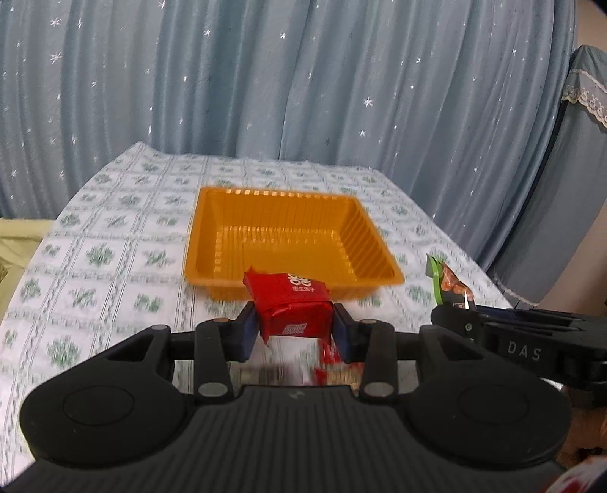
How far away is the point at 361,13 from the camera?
631 millimetres

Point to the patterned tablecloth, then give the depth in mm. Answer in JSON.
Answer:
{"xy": [114, 242], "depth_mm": 389}

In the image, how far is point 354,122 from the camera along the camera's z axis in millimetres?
818

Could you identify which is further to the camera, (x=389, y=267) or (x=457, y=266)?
(x=457, y=266)

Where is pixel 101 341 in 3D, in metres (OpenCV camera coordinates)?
(-0.223, 0.118, 0.254)

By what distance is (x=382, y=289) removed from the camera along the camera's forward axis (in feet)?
1.38

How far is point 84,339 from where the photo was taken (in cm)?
24.8

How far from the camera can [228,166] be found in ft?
2.33

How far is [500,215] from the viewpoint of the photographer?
1.17 metres

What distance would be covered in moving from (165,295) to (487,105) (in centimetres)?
125.8

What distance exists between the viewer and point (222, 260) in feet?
1.35

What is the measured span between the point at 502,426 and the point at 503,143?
1413 mm

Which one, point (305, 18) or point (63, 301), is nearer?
point (63, 301)

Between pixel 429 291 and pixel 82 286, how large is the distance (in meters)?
0.54

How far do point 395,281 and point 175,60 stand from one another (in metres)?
0.76

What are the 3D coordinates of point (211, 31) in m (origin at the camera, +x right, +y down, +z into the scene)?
(-0.228, -0.562, 0.589)

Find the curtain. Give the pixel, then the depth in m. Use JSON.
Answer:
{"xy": [265, 76], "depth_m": 0.662}

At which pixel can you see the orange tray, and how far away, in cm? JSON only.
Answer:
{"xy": [287, 242], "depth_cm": 47.4}

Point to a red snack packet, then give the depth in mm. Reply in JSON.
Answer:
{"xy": [293, 308], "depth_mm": 133}

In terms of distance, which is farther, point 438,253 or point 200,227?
point 438,253

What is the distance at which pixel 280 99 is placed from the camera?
723 mm
